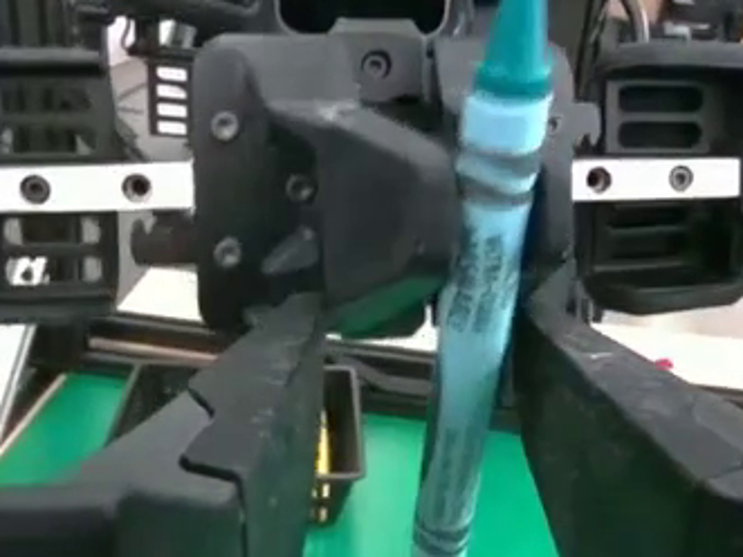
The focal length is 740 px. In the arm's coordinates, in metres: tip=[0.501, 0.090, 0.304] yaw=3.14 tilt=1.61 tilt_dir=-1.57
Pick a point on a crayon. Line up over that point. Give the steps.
Crayon: at (479, 263)
Spot straight below the gripper: (431, 338)
Offset right in the picture ≈ 0.002 m
Offset up in the picture ≈ -0.014 m (measured parallel to the ground, though from here the point appears above the landing spot)
Picture right, in the arm's axes = (cos(yaw), sin(yaw)) = (cos(3.14), sin(3.14)) = (-1.000, 0.002)
Picture up, in the arm's axes = (-sin(yaw), cos(yaw)) = (-0.002, -1.000)
Move = offset right · picture right + offset up · picture up = 0.002 · (-1.000, 0.002) + (-0.014) · (-0.002, -1.000) = (-0.002, 0.014) m
Target = tip + move = (0.501, 0.090) + (-0.002, 0.014) = (0.499, 0.104) m
Length of the move = √((-0.002)² + 0.014²) = 0.014 m
Lined up before the move (within 0.02 m)? 0.014 < 0.02, so yes
